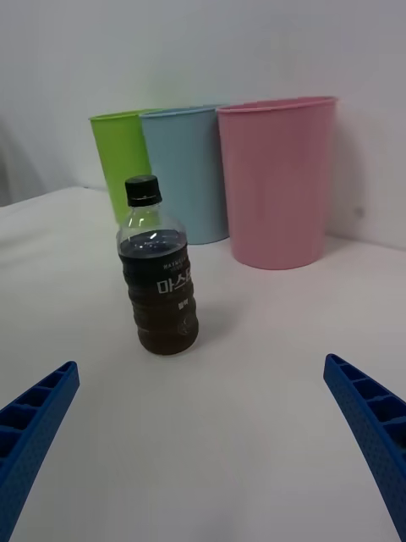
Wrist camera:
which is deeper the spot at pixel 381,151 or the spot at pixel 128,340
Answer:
the spot at pixel 381,151
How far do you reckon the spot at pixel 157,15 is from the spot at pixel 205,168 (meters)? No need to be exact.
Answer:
0.34 meters
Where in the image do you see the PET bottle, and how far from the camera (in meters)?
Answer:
159,272, 0.31 meters
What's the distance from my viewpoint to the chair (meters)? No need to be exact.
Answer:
I can't spot any chair.
